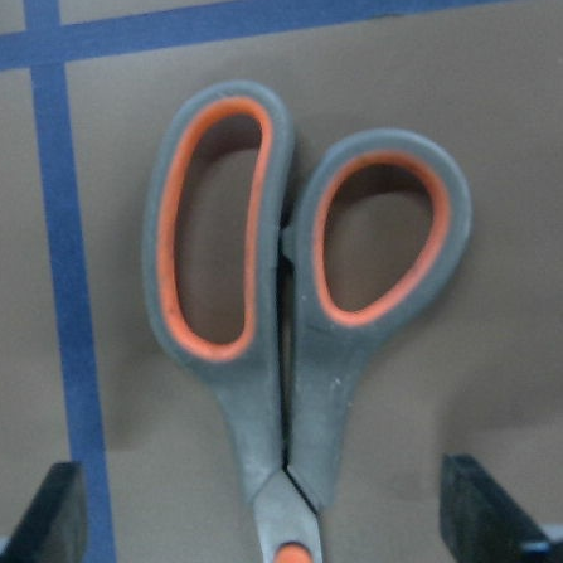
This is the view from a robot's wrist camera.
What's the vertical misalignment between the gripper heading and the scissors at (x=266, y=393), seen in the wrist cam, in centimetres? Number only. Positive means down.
-2.7
